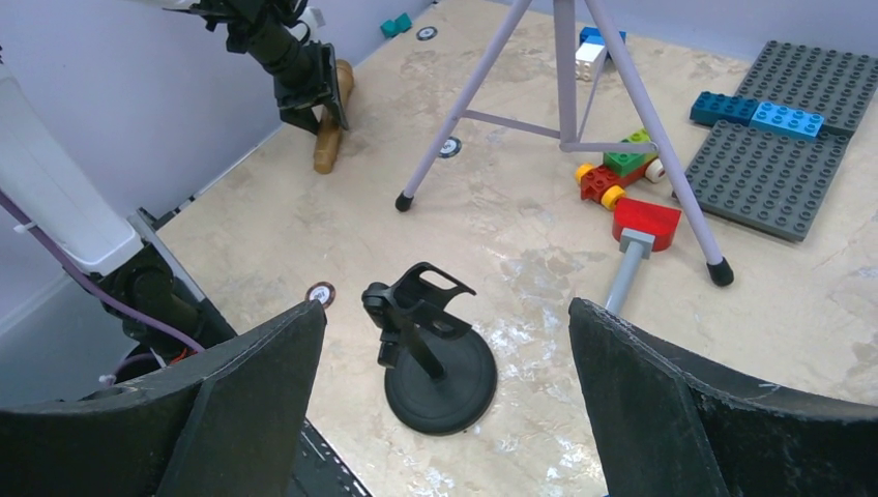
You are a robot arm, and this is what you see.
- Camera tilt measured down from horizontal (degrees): 53
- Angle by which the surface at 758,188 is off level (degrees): 3
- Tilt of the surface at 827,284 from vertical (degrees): 90
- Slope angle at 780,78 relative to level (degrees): 1
